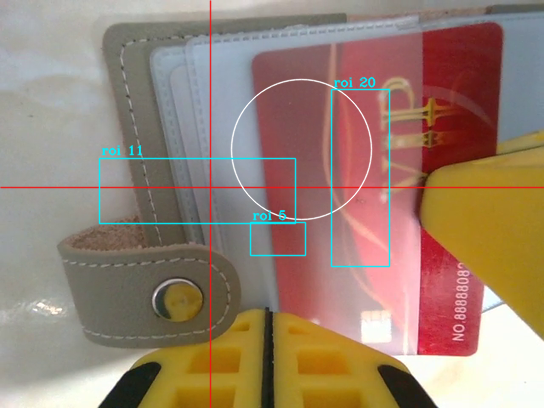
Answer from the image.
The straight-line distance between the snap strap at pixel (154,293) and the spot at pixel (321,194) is 4.6 centimeters.
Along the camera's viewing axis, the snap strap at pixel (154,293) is 6.4 centimeters out.
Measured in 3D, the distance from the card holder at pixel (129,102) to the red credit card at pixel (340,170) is 5.3 centimeters.
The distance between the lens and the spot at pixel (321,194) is 8.5 centimeters.
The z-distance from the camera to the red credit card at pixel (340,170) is 8.3 centimeters.
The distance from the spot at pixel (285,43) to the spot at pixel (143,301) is 6.3 centimeters.
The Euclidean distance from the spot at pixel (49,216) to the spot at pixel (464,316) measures 11.3 centimeters.
